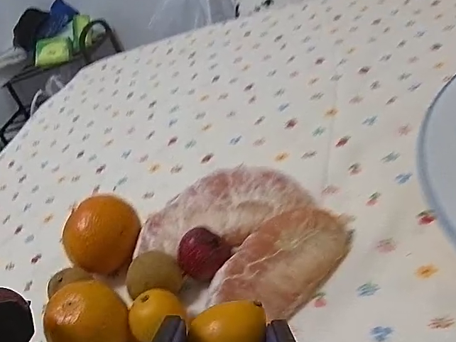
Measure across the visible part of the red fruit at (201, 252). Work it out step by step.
Actual span ~ 2.2 cm
Endpoints: (184, 272), (216, 235)
Span in the image = sqrt((216 - 184)**2 + (272 - 235)**2) = 49 px
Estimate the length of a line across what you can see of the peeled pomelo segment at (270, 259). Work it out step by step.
Actual span ~ 3.7 cm
Endpoints: (247, 238), (311, 295)
Span in the image = sqrt((311 - 247)**2 + (295 - 238)**2) = 86 px
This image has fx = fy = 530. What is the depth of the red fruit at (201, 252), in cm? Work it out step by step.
Distance = focal length * actual span / span in the image = 530 * 2.2 / 49 = 23.8 cm
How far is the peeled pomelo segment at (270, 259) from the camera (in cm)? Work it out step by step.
Distance = focal length * actual span / span in the image = 530 * 3.7 / 86 = 22.8 cm
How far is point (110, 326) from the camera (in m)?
0.217
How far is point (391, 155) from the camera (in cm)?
27.3
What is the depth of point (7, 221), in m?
0.373
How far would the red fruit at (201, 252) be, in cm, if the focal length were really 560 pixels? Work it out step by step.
Distance = focal length * actual span / span in the image = 560 * 2.2 / 49 = 25.1 cm
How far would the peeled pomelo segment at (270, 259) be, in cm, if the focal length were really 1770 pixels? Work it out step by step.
Distance = focal length * actual span / span in the image = 1770 * 3.7 / 86 = 76.2 cm
